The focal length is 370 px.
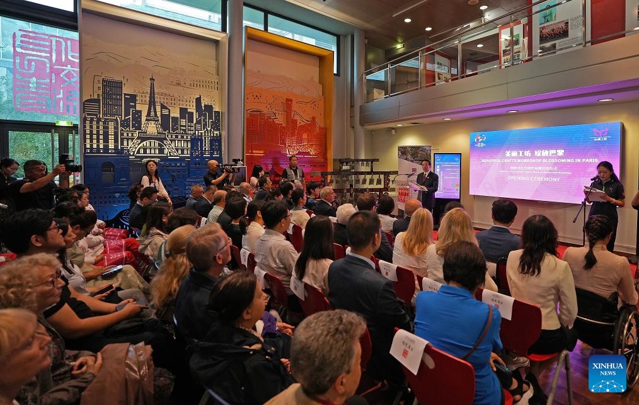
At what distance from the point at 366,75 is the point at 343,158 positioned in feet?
8.50

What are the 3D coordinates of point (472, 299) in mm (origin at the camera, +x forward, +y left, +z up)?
(1596, -658, -416)

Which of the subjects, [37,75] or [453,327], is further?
[37,75]

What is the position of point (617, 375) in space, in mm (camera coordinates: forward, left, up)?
(2443, -1958, -1133)

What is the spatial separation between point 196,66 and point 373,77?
5.01m

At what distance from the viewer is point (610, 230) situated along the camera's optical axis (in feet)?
8.15

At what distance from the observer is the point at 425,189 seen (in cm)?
844

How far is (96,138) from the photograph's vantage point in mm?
7465

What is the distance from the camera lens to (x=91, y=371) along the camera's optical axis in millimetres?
1509

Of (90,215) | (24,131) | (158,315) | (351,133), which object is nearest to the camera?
(158,315)

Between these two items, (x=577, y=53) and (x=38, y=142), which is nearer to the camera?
(x=577, y=53)

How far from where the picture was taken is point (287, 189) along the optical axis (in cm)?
596

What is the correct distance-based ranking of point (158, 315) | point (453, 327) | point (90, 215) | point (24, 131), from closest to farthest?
1. point (453, 327)
2. point (158, 315)
3. point (90, 215)
4. point (24, 131)

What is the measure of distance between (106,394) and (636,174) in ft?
27.2

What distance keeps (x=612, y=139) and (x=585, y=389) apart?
6.00m

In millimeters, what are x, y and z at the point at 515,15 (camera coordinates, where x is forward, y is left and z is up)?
(6734, -3540, 3386)

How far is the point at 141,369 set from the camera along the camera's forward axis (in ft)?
5.01

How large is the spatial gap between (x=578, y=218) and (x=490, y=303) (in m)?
6.69

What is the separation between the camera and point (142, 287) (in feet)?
9.25

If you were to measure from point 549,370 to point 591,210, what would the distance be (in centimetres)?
399

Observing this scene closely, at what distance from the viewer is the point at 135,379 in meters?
1.50

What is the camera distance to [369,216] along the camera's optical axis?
2.24 meters
